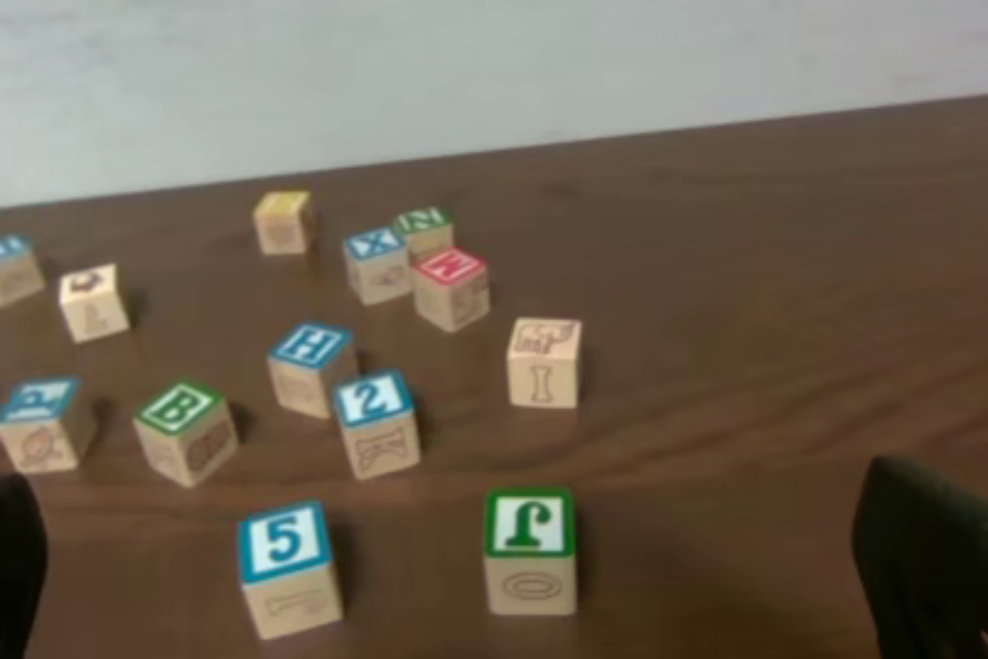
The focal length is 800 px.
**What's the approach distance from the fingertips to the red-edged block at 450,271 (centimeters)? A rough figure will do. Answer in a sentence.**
Depth-wise, along the approach, the red-edged block at 450,271 lies in front of the fingers by 31 cm.

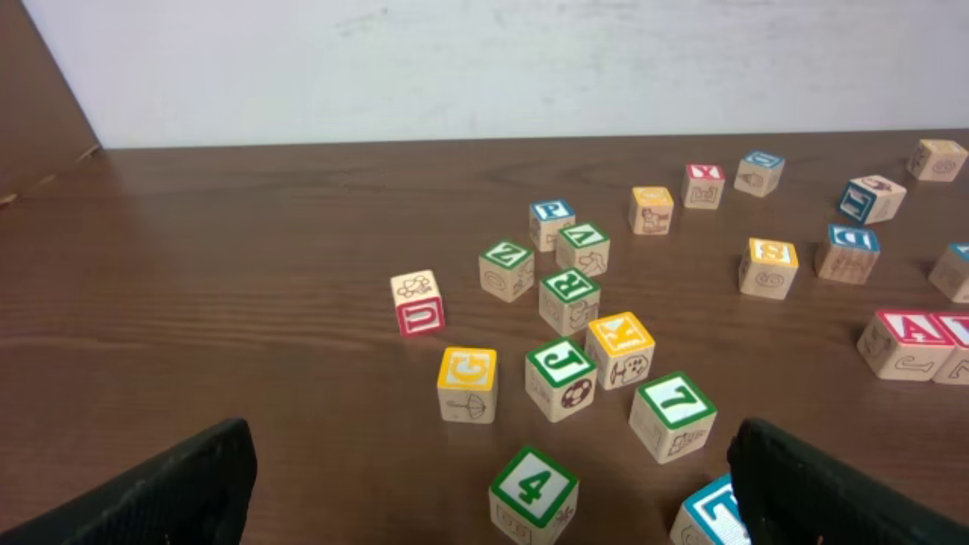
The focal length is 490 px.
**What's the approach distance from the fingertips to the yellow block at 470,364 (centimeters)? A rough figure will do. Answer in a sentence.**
Depth-wise, along the approach, the yellow block at 470,364 lies in front of the fingers by 15 cm.

